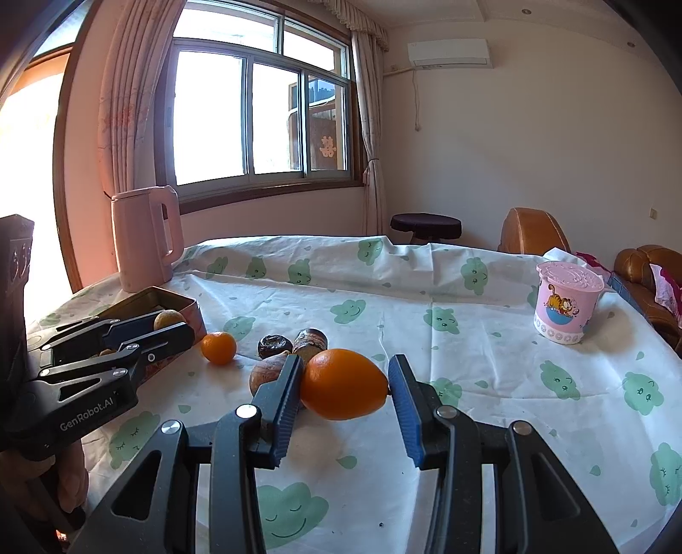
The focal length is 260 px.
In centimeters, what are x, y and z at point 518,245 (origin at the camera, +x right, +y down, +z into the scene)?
(85.4, -23.6, 106.5)

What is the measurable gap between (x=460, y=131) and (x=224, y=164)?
6.579ft

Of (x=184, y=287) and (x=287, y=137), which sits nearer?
(x=184, y=287)

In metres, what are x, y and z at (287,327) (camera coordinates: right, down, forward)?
(-0.071, 0.042, 0.317)

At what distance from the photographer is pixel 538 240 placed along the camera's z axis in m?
0.965

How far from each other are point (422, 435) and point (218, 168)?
1635mm

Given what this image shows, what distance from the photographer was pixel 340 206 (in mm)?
2136

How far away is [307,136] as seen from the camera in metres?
1.710

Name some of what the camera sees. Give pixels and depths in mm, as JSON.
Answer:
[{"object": "dark round fruit", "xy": [273, 344], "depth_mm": 253}, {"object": "small tangerine", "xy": [218, 347], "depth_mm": 244}]

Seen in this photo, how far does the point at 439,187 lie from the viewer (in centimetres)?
222.1

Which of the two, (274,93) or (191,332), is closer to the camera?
(191,332)

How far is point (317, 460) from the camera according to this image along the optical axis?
6.19 inches

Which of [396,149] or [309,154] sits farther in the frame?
[396,149]

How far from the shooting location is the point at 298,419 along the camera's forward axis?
19.1cm

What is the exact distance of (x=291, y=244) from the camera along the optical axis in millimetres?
476

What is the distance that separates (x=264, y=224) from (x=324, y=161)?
907 millimetres

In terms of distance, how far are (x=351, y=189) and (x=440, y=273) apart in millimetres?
2028

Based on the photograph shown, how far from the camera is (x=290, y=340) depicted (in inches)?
11.57
